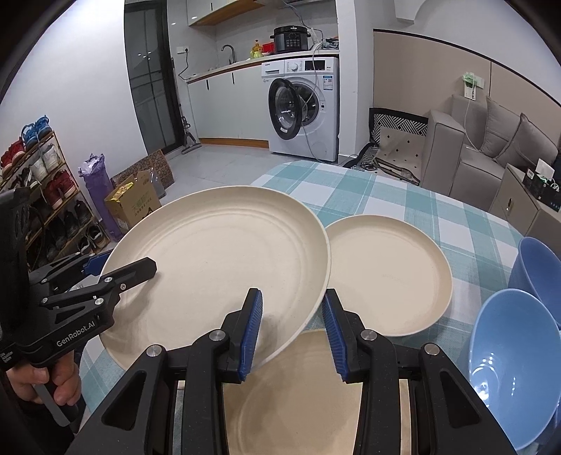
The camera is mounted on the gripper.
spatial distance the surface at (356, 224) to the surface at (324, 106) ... 1.35 metres
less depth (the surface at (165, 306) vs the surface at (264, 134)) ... the surface at (165, 306)
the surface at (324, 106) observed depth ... 1.28 metres
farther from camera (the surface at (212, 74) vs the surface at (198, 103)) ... the surface at (198, 103)
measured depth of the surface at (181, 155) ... 2.14 metres
